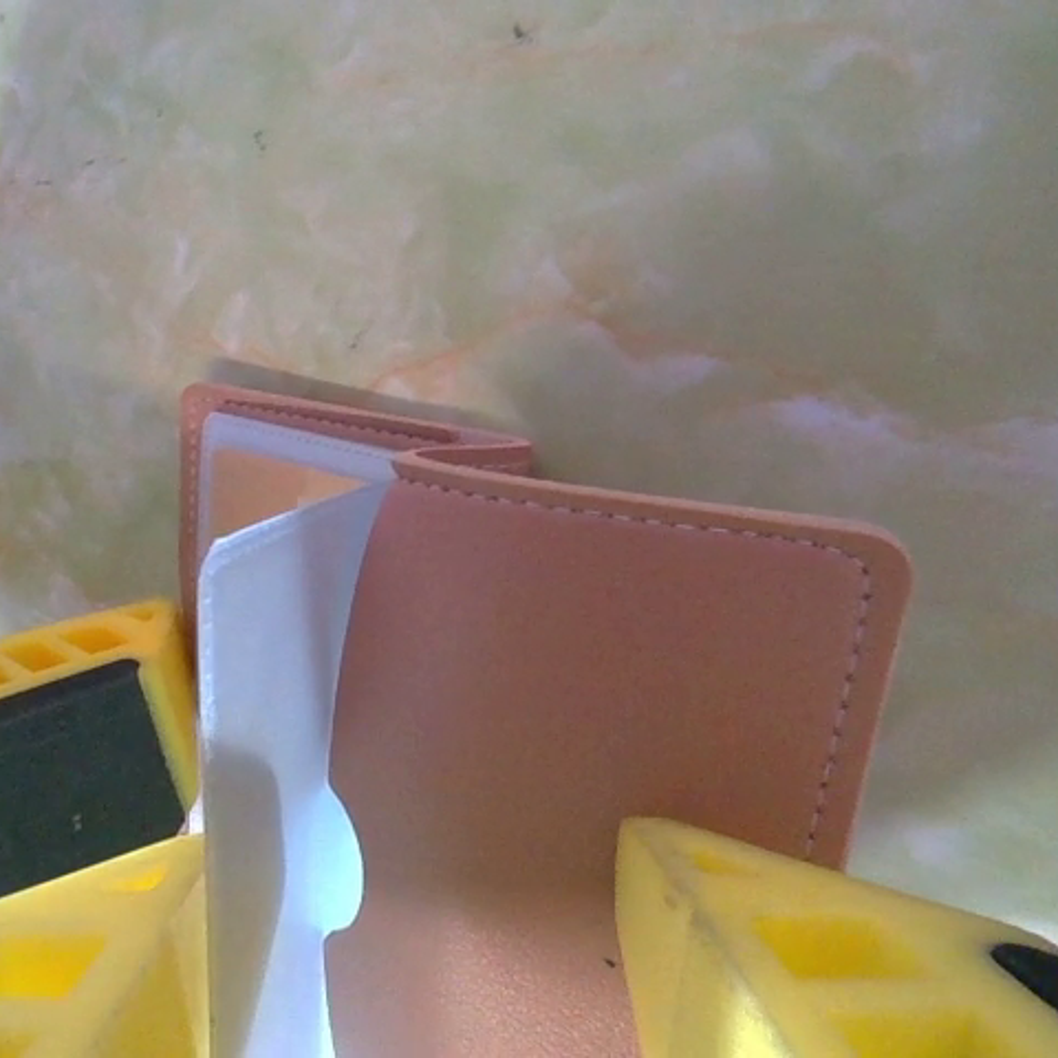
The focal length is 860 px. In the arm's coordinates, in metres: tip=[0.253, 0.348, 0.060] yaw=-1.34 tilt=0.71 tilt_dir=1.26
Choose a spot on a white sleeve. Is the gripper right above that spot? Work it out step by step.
White sleeve: pixel (274, 750)
Going straight down, the gripper lands at: (497, 818)
Gap right in the image ≈ -0.021 m
Gap up in the image ≈ 0.009 m
Image right, in the arm's axes = (cos(yaw), sin(yaw)) = (cos(-1.34), sin(-1.34)) = (0.229, -0.973)
Image up, in the arm's axes = (-sin(yaw), cos(yaw)) = (0.973, 0.229)
Move = gap right × image right + gap up × image up = -0.021 × (0.229, -0.973) + 0.009 × (0.973, 0.229) = (0.004, 0.022) m
Target = tip + move = (0.253, 0.348) + (0.004, 0.022) = (0.257, 0.370) m
Length of the move = √(0.004² + 0.022²) = 0.022 m
Lined up (within 0.02 m)? 0.022 ≥ 0.02, so no
